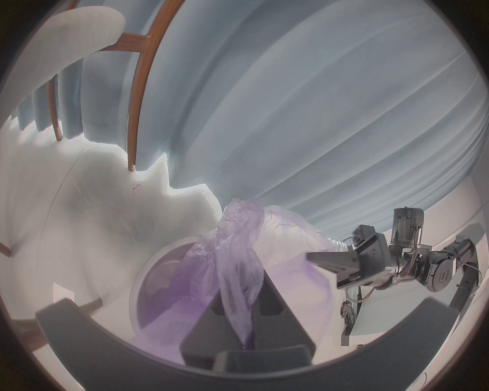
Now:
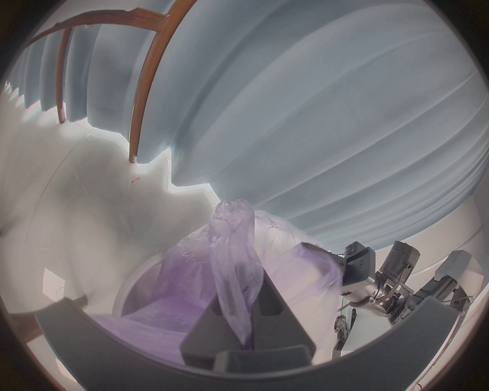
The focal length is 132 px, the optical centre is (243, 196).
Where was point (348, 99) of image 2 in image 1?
[327, 91]
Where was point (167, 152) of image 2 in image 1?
[163, 158]
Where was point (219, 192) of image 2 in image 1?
[215, 191]
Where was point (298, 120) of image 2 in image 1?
[281, 116]
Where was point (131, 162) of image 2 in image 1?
[130, 170]
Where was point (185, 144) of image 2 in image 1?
[179, 148]
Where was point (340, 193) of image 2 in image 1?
[330, 181]
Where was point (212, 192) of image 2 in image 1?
[209, 191]
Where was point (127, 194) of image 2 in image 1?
[130, 200]
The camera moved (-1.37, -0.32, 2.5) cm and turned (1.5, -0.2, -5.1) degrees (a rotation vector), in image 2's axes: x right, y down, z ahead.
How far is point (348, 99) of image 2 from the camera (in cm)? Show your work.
In image 1: (327, 91)
Lens distortion: too large to triangulate
Depth ≈ 18.7 cm
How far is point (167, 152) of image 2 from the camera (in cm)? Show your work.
In image 1: (163, 158)
Lens distortion: too large to triangulate
Depth ≈ 44.2 cm
